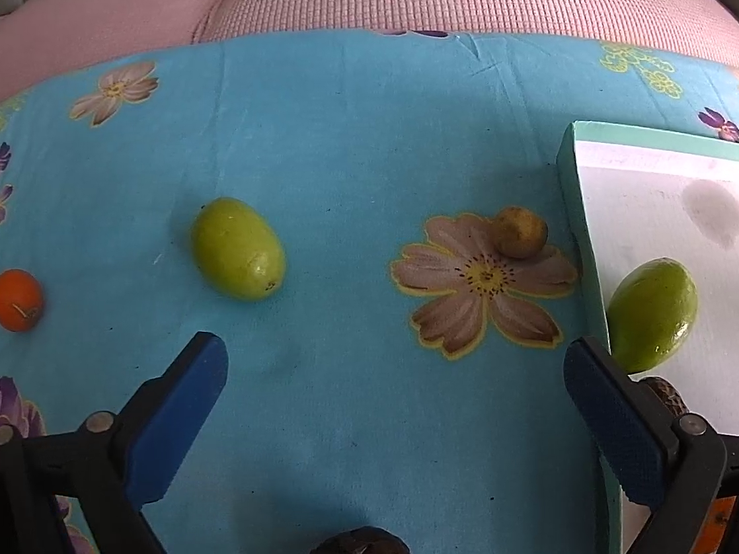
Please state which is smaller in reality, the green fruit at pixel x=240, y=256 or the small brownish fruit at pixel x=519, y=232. the small brownish fruit
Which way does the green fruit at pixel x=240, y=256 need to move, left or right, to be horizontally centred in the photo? right
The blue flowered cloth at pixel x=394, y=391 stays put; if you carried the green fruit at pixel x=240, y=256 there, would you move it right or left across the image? right
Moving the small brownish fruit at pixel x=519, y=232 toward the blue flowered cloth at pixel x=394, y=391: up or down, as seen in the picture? down
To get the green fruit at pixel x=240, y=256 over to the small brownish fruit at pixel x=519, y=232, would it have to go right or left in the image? right
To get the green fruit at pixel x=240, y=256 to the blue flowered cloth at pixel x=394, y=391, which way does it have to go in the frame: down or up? down
